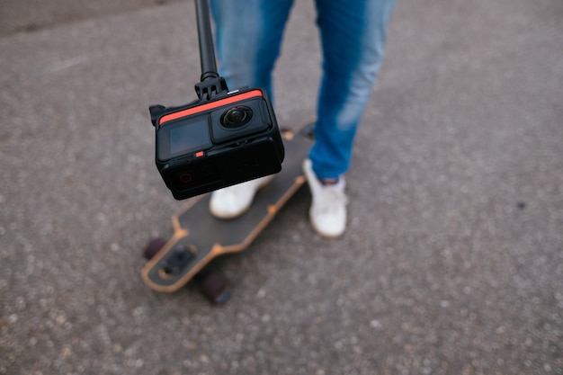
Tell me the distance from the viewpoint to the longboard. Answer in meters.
1.54 metres.
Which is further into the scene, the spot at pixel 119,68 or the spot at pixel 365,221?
The spot at pixel 119,68.
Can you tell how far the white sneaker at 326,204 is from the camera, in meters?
1.60 metres.
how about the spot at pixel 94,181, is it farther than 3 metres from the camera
No.
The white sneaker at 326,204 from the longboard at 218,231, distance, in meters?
0.33 metres.
